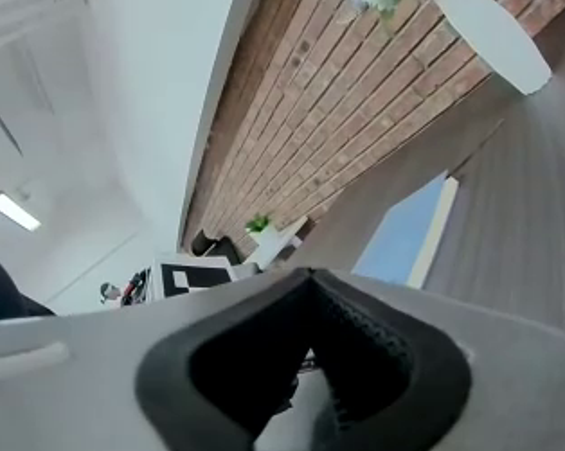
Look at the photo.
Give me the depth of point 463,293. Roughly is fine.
Approximately 20 centimeters
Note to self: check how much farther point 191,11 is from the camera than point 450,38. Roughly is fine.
Approximately 27 centimeters
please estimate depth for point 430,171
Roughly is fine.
Approximately 43 centimeters
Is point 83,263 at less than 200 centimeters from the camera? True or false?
False
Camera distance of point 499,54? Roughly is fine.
Approximately 26 centimeters
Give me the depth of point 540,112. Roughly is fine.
Approximately 22 centimeters
